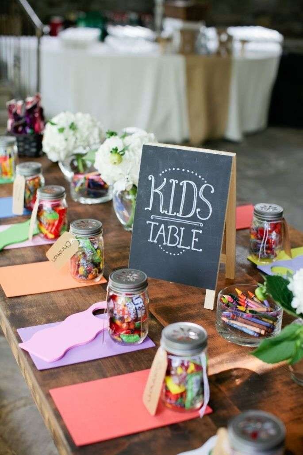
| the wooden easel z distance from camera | 6 feet |
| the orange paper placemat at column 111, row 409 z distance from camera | 4 feet |
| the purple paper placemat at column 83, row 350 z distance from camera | 5 feet |
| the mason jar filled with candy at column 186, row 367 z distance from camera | 4 feet |
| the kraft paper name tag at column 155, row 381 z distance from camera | 4 feet |
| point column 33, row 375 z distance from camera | 5 feet |
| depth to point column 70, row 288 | 6 feet |
